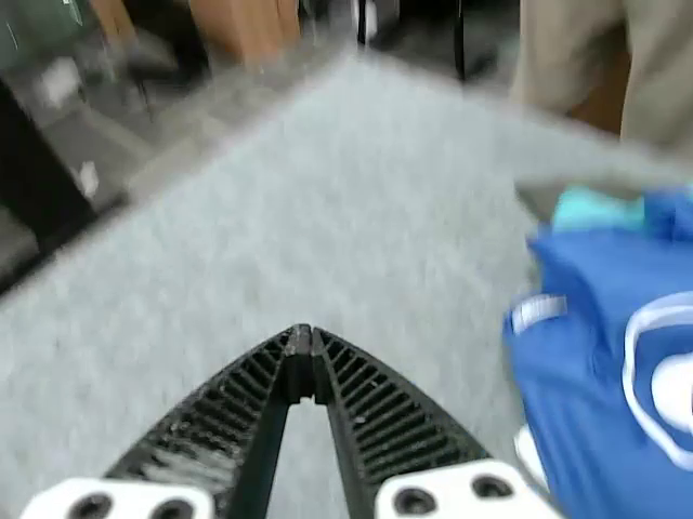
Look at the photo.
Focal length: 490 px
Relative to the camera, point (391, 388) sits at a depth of 0.102 m.
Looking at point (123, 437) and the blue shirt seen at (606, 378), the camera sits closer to the blue shirt seen at (606, 378).
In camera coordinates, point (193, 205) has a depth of 0.488 m.
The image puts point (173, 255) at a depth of 0.459 m.
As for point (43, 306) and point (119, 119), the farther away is point (119, 119).
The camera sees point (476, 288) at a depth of 0.381 m.
